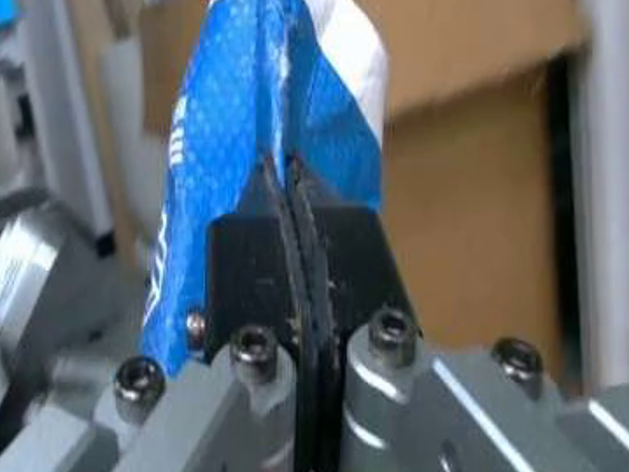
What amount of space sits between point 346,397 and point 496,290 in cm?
72.9

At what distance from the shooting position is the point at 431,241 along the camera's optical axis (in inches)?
28.45

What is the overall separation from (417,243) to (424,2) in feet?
0.71

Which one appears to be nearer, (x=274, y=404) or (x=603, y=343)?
(x=274, y=404)

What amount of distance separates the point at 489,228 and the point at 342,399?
0.70 m

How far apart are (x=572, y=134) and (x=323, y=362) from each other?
2.500 feet

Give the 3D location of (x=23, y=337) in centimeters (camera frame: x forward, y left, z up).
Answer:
(25.0, 13.7, -3.7)

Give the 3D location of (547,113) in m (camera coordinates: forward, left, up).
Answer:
(0.789, -0.301, 0.122)

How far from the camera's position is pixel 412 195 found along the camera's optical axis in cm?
69.9

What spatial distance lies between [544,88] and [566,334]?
28.5 centimetres

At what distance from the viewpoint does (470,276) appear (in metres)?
0.76

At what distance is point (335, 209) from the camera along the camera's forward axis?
12.5 centimetres

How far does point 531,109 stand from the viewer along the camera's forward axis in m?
0.77

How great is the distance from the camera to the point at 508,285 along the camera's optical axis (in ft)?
2.62

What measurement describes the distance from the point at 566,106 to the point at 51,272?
0.72 m

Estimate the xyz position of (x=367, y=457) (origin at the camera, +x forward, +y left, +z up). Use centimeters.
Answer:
(9.5, -0.8, -2.7)

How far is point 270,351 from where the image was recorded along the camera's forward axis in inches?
3.52

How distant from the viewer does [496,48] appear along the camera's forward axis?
646 mm

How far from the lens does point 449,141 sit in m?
0.71
